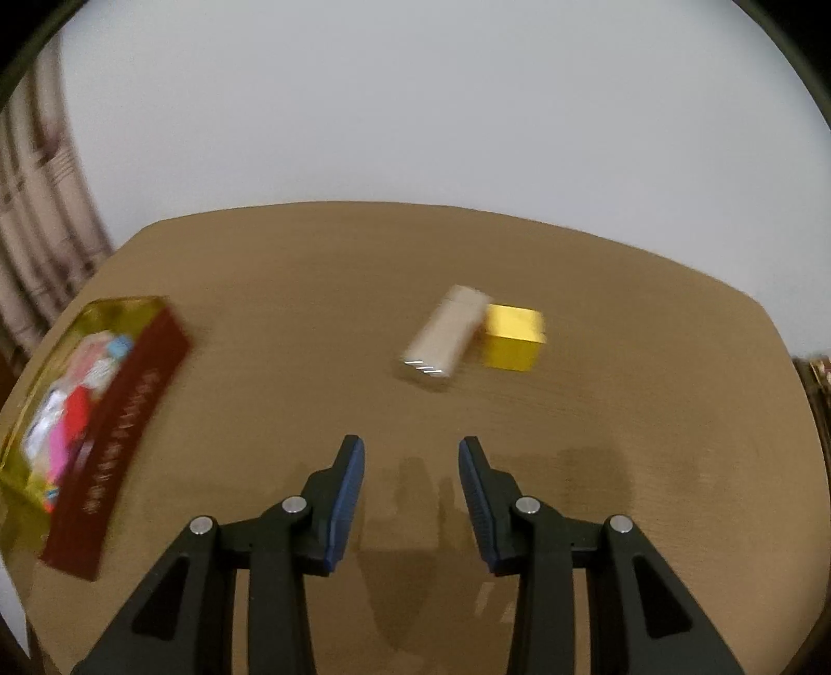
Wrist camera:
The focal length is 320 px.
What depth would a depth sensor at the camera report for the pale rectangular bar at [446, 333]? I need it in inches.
Approximately 7.9 in
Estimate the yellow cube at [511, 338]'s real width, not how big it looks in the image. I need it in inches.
Approximately 1.5 in
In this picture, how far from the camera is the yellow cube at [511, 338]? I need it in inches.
Approximately 7.2 in
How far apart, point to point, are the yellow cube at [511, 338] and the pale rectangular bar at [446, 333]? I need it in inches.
Approximately 1.6 in
